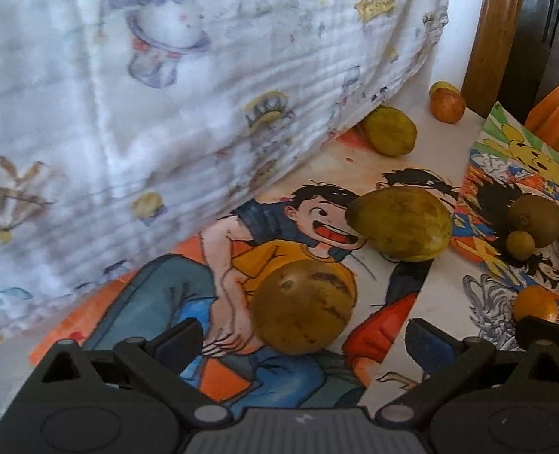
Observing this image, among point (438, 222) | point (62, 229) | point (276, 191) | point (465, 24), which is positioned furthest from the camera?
point (465, 24)

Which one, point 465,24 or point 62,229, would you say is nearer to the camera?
point 62,229

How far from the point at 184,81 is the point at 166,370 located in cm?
10.8

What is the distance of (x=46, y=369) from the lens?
6.6 centimetres

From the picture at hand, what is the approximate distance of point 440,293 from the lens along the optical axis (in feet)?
0.616

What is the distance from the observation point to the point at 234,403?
13.3 centimetres

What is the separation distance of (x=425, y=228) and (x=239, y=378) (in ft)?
0.460

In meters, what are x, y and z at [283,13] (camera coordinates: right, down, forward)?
(0.000, -0.110, 0.137)

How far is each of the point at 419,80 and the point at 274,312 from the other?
1.720 ft

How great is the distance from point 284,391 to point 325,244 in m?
0.112

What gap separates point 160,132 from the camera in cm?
12.2

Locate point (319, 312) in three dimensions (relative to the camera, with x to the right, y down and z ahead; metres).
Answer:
(0.017, 0.038, 0.135)

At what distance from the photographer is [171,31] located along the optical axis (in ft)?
0.334

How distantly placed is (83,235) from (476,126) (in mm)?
604

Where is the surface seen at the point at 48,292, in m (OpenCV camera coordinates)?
(-0.104, 0.027, 0.113)

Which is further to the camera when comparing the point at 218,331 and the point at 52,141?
the point at 218,331

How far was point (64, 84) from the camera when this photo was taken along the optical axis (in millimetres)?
81

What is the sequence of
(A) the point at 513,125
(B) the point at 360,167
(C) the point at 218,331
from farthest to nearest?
(A) the point at 513,125, (B) the point at 360,167, (C) the point at 218,331

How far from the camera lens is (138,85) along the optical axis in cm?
10.4

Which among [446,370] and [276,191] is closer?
[446,370]

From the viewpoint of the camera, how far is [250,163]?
17.7 centimetres

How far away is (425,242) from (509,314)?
0.292ft

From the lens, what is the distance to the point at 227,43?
4.88 inches
